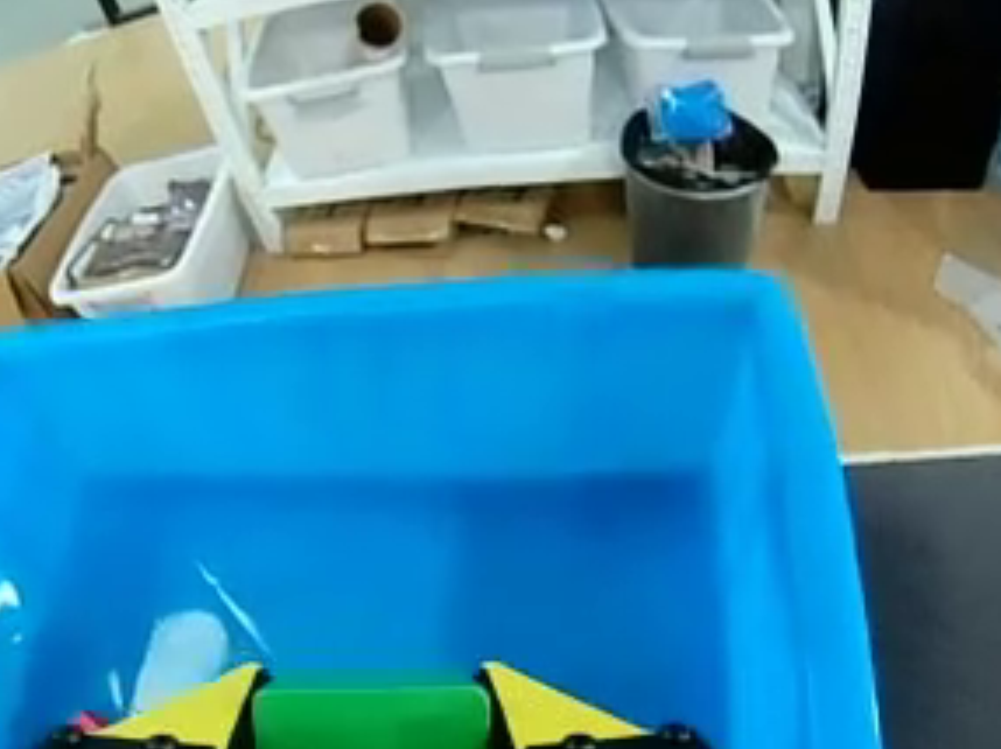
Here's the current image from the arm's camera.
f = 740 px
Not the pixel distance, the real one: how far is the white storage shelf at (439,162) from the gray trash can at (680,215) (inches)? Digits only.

18.0

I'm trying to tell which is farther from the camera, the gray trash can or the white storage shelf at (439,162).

white storage shelf

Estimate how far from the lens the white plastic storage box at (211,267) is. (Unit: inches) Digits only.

52.6

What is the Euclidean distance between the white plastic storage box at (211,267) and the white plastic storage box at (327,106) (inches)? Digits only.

14.4

